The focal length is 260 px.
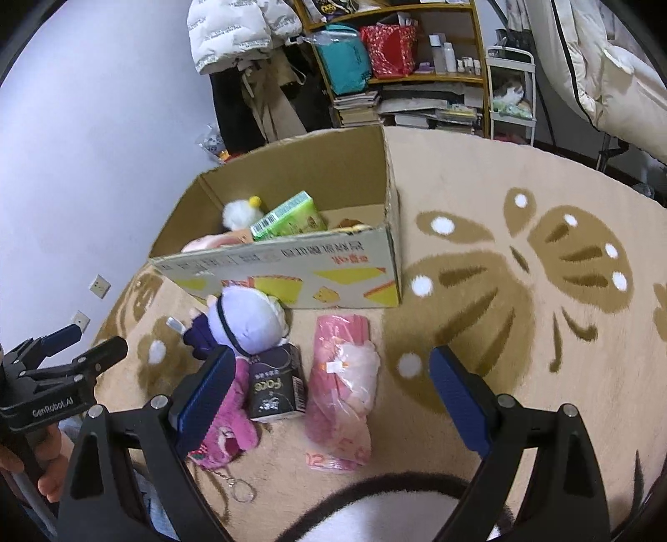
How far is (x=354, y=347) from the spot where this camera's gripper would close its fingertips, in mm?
80

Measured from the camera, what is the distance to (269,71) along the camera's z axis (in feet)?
2.781

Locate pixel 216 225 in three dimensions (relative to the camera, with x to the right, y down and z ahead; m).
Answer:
(-0.163, -0.071, 0.330)

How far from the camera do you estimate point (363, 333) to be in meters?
0.213

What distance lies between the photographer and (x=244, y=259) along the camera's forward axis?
0.191 meters

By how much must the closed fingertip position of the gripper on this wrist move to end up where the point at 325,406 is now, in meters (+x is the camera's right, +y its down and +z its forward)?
(-0.007, 0.063, 0.050)

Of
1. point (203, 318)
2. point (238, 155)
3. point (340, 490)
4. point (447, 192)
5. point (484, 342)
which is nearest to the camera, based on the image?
point (340, 490)

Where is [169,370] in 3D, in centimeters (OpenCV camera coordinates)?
(-20.1, 11.6, 25.6)

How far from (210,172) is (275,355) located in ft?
0.789

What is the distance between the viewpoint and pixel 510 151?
330mm

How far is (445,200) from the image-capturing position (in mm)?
294

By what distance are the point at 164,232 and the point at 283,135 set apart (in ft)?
3.499

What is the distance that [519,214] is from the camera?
0.246 m

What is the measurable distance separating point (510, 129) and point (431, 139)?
30.14 inches

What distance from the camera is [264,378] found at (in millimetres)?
205

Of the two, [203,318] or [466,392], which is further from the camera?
[203,318]

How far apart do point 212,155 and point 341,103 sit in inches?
28.05

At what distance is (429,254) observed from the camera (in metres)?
0.254

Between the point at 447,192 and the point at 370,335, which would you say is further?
the point at 447,192

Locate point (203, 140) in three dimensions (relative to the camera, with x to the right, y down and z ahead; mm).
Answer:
(-635, -667, 1019)

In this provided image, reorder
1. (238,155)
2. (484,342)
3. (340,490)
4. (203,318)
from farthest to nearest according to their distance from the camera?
(238,155)
(203,318)
(484,342)
(340,490)

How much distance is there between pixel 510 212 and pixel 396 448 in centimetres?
28.5

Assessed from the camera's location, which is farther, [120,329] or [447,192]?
[120,329]

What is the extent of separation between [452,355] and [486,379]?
120 mm

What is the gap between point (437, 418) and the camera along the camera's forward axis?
16.7 cm

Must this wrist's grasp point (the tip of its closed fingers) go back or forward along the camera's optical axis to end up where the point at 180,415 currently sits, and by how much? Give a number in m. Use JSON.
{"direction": "back", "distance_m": 0.068}

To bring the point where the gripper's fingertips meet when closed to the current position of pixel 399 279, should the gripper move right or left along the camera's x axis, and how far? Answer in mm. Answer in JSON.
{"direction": "right", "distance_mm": 52}
